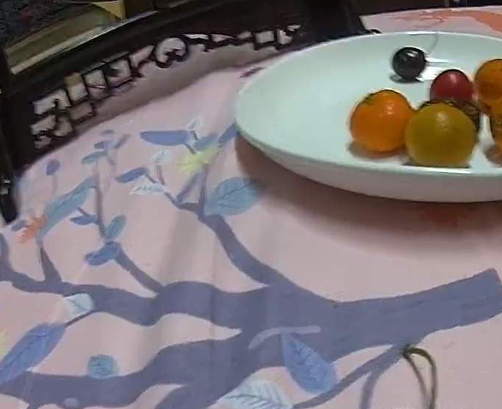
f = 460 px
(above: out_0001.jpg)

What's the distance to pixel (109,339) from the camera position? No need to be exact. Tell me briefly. The camera depth at pixel (109,339) is 19 cm.
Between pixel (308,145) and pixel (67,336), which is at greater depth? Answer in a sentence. As for pixel (308,145) and pixel (67,336), the farther away is pixel (308,145).
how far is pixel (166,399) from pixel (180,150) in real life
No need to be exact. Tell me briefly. The distance of pixel (180,150) from pixel (166,399) is about 21 cm.
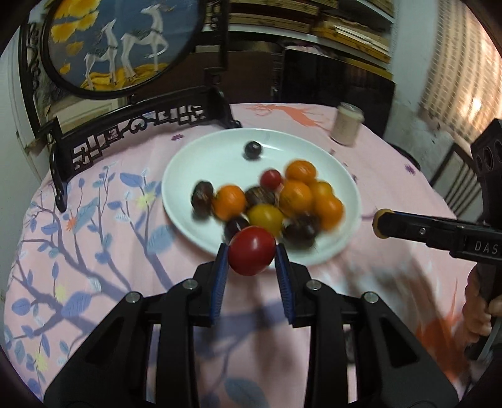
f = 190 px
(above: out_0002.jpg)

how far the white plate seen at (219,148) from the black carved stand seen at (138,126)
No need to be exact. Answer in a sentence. The white plate seen at (219,148) and the black carved stand seen at (138,126) are 17 cm apart.
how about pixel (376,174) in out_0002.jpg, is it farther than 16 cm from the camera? yes
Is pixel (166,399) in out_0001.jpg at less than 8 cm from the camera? no
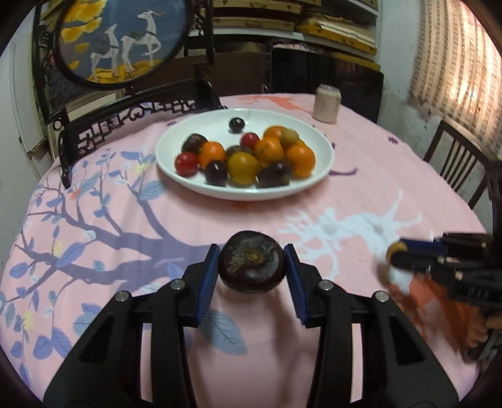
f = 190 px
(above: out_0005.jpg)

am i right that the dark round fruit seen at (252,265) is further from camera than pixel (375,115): no
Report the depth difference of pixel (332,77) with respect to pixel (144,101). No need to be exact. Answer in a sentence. With pixel (144,101) set to zero depth, pixel (332,77) sits at 66 cm.
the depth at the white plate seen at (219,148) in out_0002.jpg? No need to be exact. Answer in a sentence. The white plate seen at (219,148) in out_0002.jpg lies at roughly 30 cm from the camera.
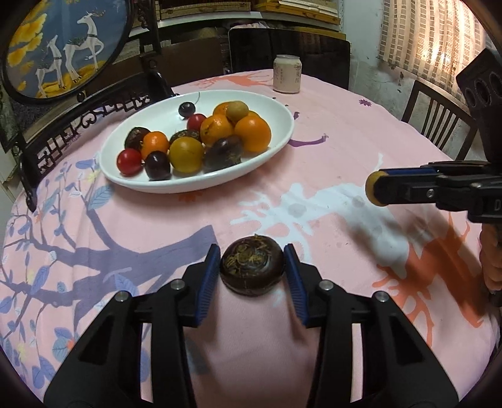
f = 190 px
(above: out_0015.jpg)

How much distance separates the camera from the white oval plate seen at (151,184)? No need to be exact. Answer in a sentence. The distance from the camera to the white oval plate seen at (151,184) is 14 cm.
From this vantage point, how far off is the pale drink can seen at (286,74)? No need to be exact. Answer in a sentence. Looking through the camera, the pale drink can seen at (286,74) is about 35 cm away.
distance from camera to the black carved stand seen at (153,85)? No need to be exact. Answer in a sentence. Measured from the camera, the black carved stand seen at (153,85) is 34 cm away.
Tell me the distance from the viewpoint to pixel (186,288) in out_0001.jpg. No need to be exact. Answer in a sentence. From the lens, pixel (186,288) in out_0001.jpg is about 20 cm away.
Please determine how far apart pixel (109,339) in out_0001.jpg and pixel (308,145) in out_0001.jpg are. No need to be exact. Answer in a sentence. Measured point to point, pixel (109,339) in out_0001.jpg and pixel (308,145) in out_0001.jpg are 16 cm apart.
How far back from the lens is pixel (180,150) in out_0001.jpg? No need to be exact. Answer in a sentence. The z-distance from the camera to pixel (180,150) in out_0001.jpg is 33 cm.
